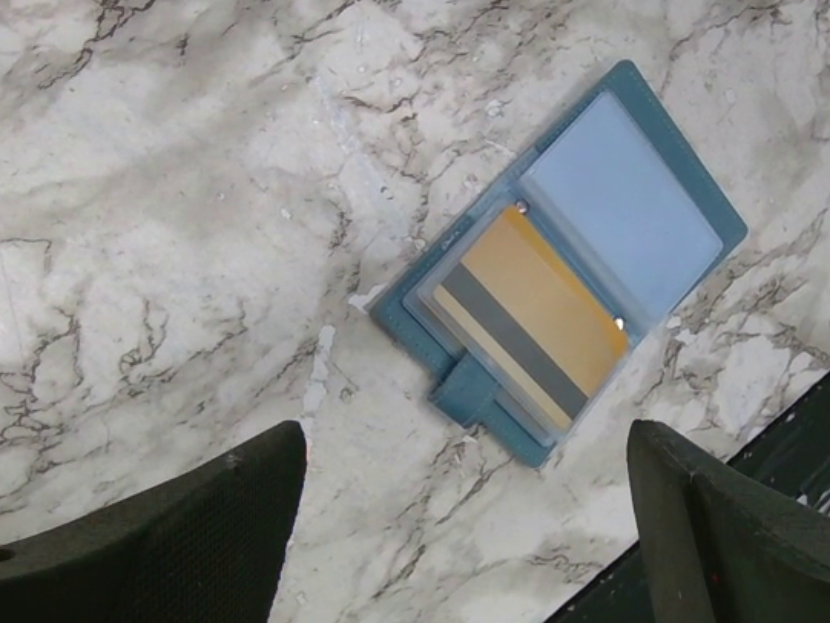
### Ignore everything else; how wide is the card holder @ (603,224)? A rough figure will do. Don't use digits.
Ten centimetres

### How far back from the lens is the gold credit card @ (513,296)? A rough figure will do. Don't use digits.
Twenty-eight centimetres

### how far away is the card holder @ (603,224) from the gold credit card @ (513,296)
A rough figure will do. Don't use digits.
Six centimetres

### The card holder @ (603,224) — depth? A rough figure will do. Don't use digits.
Thirty centimetres

